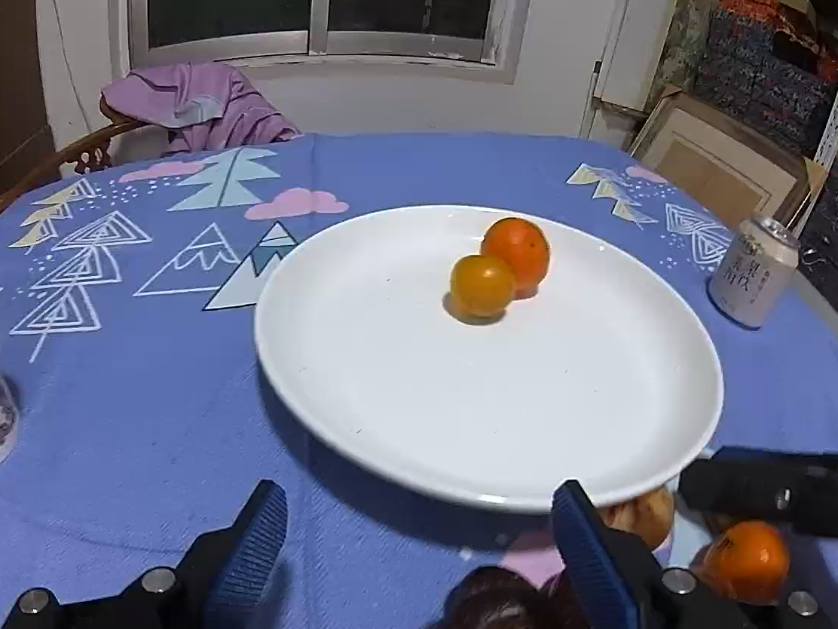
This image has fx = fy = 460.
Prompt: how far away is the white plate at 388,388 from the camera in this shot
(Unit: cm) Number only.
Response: 24

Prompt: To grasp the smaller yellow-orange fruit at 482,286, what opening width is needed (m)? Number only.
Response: 0.04

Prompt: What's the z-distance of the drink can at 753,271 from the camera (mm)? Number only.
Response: 306

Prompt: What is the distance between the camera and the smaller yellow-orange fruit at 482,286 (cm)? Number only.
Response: 26

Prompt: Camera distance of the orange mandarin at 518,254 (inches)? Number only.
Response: 11

